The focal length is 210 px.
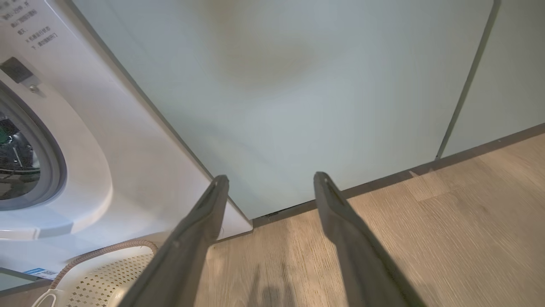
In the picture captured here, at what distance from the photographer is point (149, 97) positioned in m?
0.227

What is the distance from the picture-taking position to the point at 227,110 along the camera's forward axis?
257mm

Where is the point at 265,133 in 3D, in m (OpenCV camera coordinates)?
(-0.007, -0.026, 0.294)

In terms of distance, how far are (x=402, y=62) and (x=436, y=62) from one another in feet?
0.177

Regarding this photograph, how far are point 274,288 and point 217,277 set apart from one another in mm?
137

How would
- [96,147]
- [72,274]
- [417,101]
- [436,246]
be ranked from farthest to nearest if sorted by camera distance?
[72,274]
[436,246]
[417,101]
[96,147]

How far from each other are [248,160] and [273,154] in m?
0.039

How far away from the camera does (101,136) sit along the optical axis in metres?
0.250

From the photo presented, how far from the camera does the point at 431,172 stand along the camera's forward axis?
1.633ft

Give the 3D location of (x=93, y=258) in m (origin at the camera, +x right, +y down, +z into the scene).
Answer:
(-0.390, 0.235, 0.442)

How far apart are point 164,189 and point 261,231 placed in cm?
26.8

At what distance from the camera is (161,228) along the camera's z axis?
41.8 cm

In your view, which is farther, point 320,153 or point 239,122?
point 320,153

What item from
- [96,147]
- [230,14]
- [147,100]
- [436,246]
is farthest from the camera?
[436,246]

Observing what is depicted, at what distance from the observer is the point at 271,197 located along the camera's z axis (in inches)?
16.07

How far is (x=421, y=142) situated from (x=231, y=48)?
36.7cm

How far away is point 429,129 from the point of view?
13.92 inches

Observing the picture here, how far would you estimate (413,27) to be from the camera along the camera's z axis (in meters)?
0.228

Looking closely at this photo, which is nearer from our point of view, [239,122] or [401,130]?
[239,122]

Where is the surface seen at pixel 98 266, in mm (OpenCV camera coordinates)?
(-395, 264, 463)

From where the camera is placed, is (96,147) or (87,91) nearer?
(87,91)

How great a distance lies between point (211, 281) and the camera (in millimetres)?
471

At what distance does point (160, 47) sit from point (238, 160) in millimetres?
177
